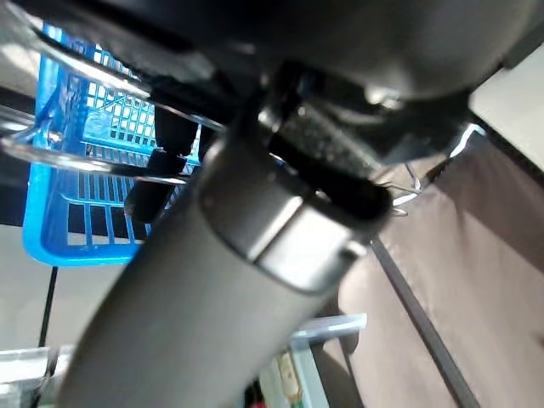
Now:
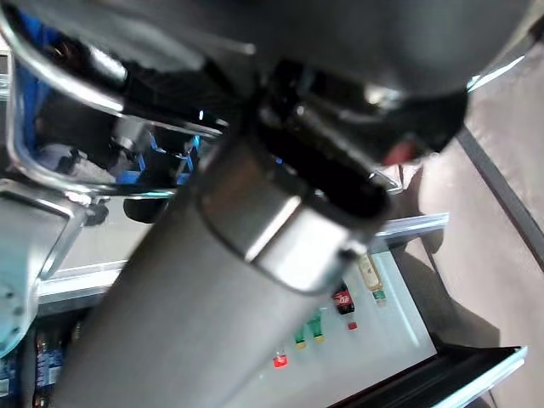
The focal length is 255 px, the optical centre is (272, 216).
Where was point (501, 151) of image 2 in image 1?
[408, 264]
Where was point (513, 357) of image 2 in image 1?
out of view
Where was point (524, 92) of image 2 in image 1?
[423, 219]
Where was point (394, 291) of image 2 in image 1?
[312, 401]
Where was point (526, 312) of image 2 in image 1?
out of view
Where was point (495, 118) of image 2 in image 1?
[402, 235]
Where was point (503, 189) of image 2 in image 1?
[410, 299]
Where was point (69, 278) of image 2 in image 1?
out of view
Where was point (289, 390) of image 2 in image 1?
out of view
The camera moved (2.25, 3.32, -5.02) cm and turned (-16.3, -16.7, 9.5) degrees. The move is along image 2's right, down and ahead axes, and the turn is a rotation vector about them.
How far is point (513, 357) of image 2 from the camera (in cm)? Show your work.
In image 1: out of view, so can't triangulate
Depth by eye ≈ 66.3 cm
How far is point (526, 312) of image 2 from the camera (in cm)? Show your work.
In image 1: out of view, so can't triangulate
Depth by eye ≈ 86.3 cm
